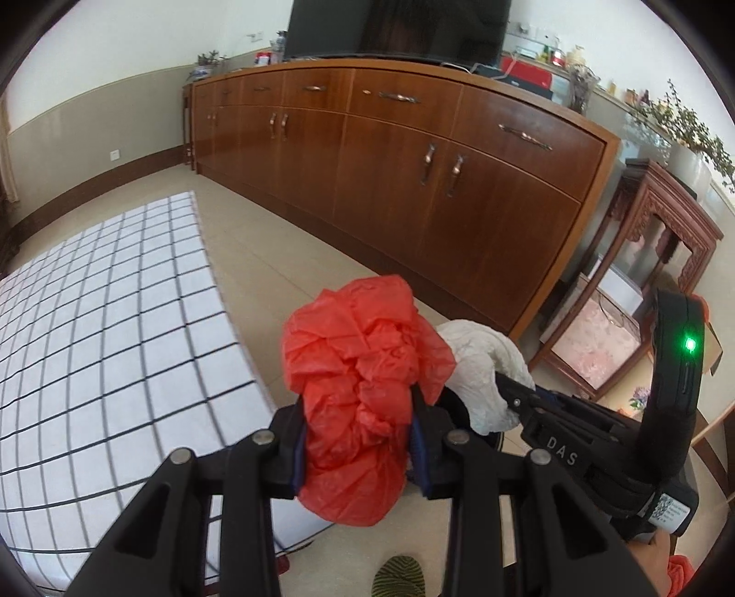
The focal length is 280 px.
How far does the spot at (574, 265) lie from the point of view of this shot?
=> 83.8 cm.
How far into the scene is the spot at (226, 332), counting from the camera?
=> 21.4 cm.
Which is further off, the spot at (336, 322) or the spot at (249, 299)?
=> The spot at (249, 299).
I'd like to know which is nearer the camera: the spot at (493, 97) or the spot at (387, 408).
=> The spot at (387, 408).
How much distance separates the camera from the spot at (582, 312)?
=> 63.4 cm.
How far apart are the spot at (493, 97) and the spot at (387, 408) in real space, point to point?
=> 76.1 cm.
